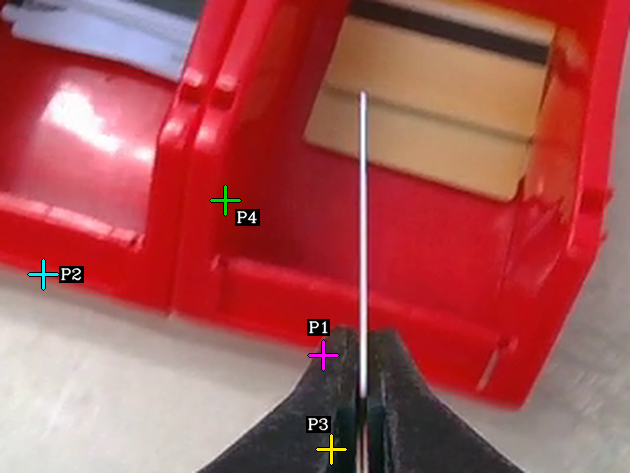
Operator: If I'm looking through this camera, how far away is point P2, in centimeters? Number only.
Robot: 27.2
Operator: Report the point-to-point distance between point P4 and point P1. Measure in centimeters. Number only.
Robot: 12.9
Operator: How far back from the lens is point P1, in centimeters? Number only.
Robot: 12.6
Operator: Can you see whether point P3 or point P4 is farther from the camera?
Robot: point P4
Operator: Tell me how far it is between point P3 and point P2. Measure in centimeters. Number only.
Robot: 20.6
